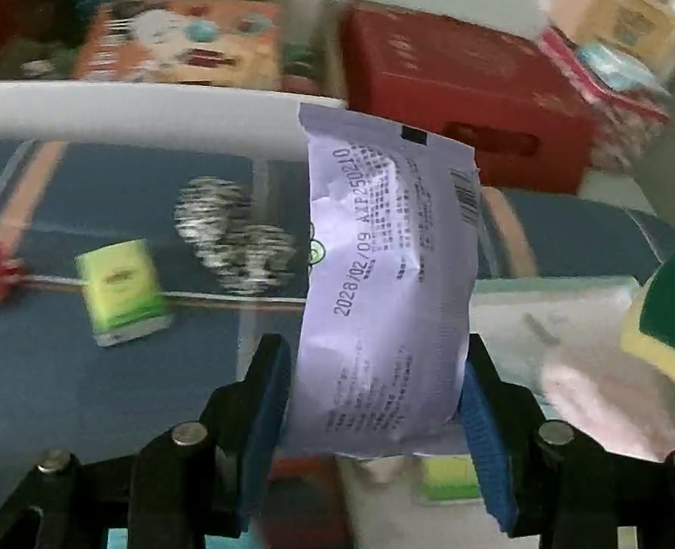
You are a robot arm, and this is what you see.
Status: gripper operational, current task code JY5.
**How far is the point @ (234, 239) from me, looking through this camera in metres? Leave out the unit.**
0.315

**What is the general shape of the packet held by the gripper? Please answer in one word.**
Rectangular

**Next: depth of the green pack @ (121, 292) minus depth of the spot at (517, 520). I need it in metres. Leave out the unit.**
0.210

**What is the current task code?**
The current task code is JY5.

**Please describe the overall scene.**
A black gripper with blue pads is holding a printed packet above a dark blue striped fabric surface. A small yellow-green item and a crumpled, shiny silver object lie on the fabric. A red box and other assorted items are visible in the background.

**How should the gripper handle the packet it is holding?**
It should hold the packet with gentle, steady pressure so that the thin wrapper is not crushed or torn.

